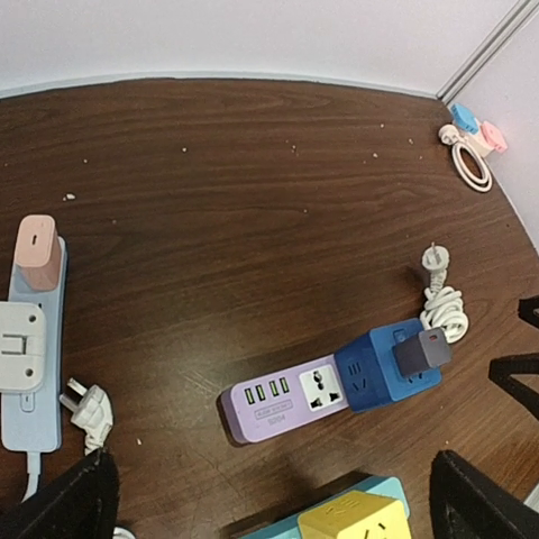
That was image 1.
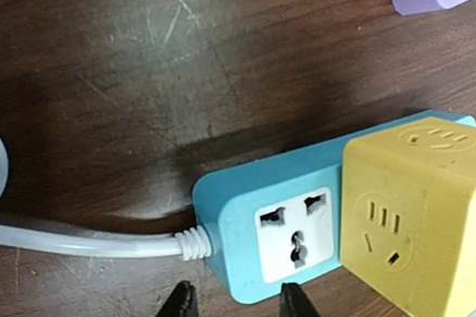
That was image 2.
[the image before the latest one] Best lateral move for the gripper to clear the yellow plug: left.
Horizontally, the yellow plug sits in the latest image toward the right.
